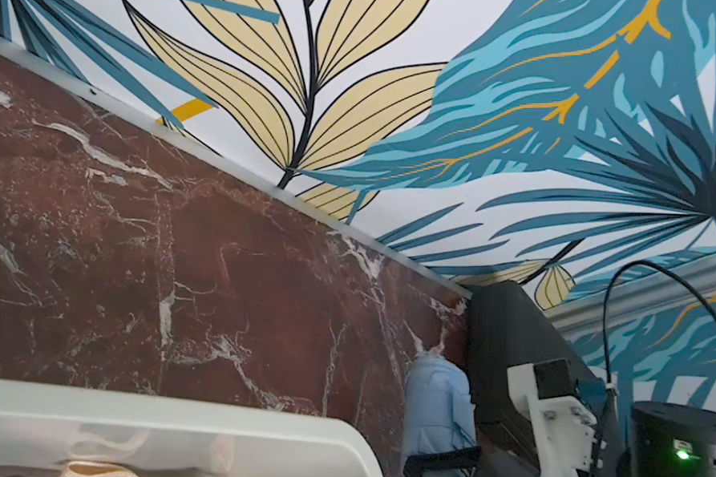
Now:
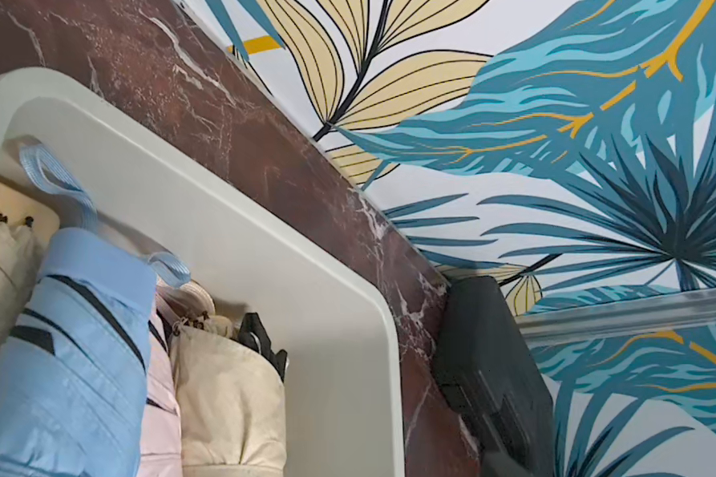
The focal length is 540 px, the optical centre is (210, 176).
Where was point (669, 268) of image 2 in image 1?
[709, 227]
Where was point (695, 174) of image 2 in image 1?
[713, 128]
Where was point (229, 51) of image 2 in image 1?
[158, 125]
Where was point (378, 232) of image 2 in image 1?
[373, 269]
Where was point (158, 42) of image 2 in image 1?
[62, 150]
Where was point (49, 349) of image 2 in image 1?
out of view
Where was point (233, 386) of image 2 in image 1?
out of view
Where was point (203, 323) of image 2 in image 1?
out of view
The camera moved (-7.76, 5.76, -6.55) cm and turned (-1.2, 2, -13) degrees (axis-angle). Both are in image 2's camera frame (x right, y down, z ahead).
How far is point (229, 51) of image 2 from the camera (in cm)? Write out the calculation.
Same point in image 1: (158, 125)
Lens distortion: small, but non-square pixels can throw off triangulation
Estimated depth: about 60.7 cm
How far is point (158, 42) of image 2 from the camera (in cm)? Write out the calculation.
Same point in image 1: (62, 150)
Lens distortion: small, but non-square pixels can throw off triangulation
Estimated depth: about 49.4 cm
